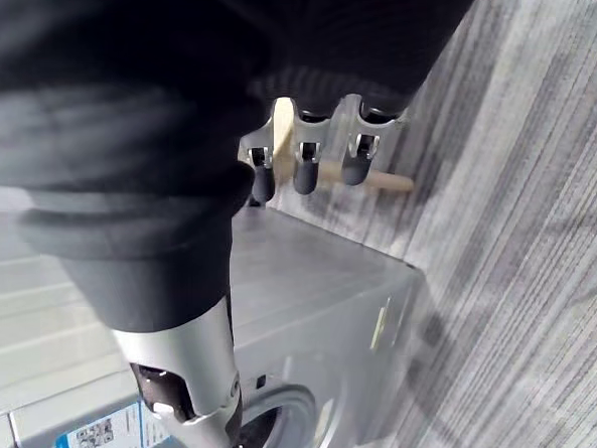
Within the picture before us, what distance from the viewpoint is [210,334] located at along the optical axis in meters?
0.062

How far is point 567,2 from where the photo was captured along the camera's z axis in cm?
48.2

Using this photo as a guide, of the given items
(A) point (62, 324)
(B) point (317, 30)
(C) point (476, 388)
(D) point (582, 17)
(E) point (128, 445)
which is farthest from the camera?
(C) point (476, 388)

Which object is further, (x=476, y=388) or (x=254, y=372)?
(x=476, y=388)

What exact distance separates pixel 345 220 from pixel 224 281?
0.739 meters

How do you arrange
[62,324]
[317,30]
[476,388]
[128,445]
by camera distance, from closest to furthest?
[317,30]
[128,445]
[62,324]
[476,388]

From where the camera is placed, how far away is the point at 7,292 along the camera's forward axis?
34.8 centimetres

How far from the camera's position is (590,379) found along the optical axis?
496 mm

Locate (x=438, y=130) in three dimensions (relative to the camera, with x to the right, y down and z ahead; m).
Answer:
(0.279, -0.186, 0.624)

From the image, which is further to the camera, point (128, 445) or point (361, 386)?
point (361, 386)

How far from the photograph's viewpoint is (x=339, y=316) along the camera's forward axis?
0.449m

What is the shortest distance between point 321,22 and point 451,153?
2.101 ft

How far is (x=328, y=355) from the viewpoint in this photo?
1.509ft

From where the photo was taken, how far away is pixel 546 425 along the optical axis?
1.773 ft

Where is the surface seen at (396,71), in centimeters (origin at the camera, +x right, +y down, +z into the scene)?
(2.2, -3.4, 7.0)

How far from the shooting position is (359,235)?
764mm

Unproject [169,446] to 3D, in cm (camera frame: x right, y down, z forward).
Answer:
(-12.0, 20.8, 26.9)

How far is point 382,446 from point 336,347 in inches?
20.32

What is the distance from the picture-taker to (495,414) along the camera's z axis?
1.952ft

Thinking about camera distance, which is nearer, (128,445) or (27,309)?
(128,445)

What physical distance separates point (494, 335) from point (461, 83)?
0.486 m

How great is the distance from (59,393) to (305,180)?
0.907 feet

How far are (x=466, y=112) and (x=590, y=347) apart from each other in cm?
45.6
